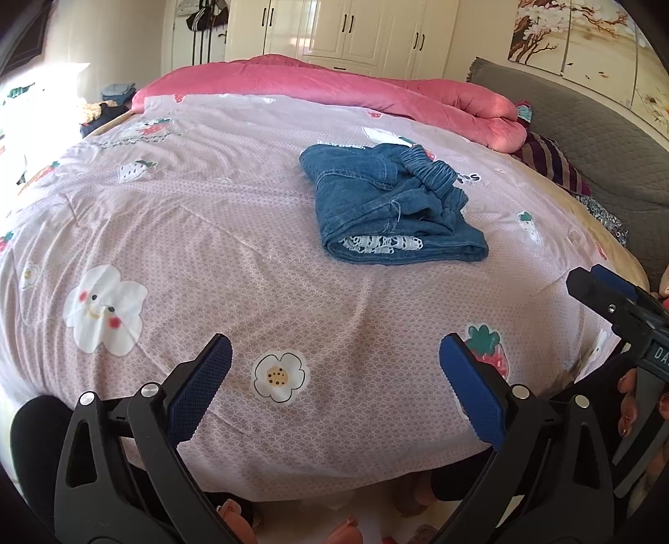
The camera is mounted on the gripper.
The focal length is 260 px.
depth reading for the point at <139, 209> - 21.2 cm
depth reading for the point at <285, 272> - 19.0 cm
depth reading for the point at <149, 390> - 6.0 cm
depth reading for the point at <335, 376> - 14.4 cm
depth reading for the point at <124, 367> - 11.7 cm
